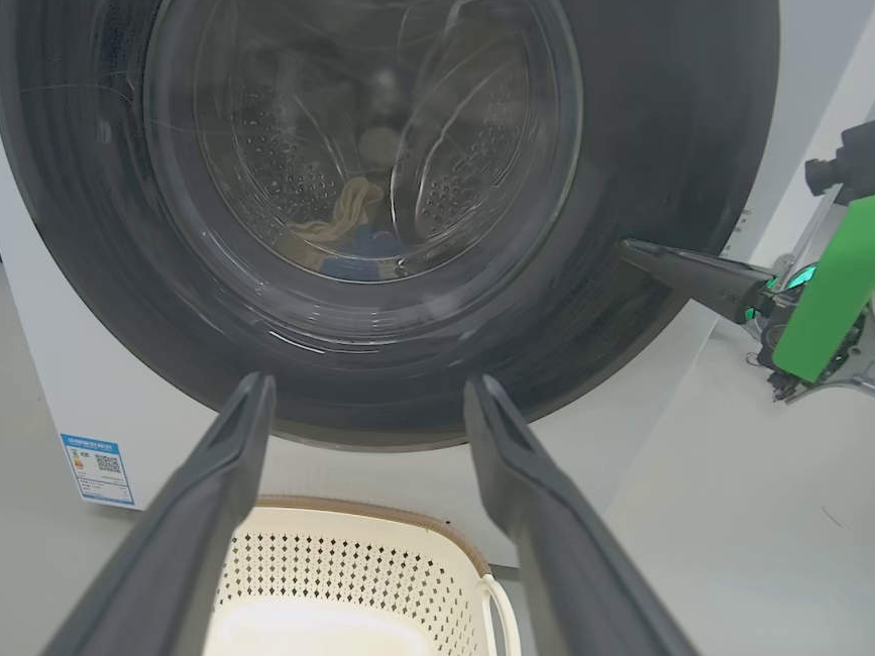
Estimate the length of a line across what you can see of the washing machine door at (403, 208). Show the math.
Real span: about 46.3 cm
Edge pixels: (28, 208), (742, 208)
Span in pixels = 742 - 28 = 714 px
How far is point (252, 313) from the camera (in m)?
0.424
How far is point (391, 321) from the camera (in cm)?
42.5
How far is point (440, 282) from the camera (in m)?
0.414
